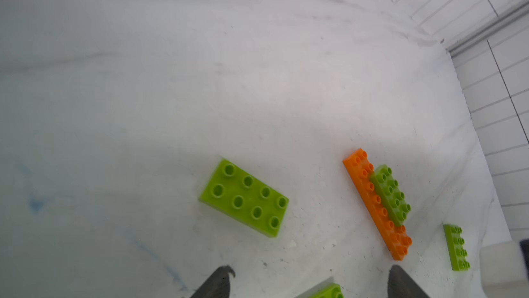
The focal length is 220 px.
**Question:** do i go right to grab the lime-green lego brick at (x=235, y=193)?
**Answer:** No.

**Question:** teleop check: sideways distance from claw to the green brick at (x=453, y=232)?
**Answer:** 24.6 cm to the right.

**Question:** find the forward offset of the lime-green lego brick at (x=235, y=193) from the fingertips along the tool axis
**Answer:** The lime-green lego brick at (x=235, y=193) is 6.4 cm ahead.

**Question:** What is the remaining forward travel for the fingers to reach the green brick at (x=453, y=232)?
**Answer:** About 18.8 cm.

**Question:** Find the distance between the orange bar at (x=357, y=163) and the camera.
**Answer:** It's roughly 24.4 cm from the lens.

**Question:** Is the orange bar at (x=357, y=163) leftward or rightward of the gripper?
**Answer:** I'm going with right.

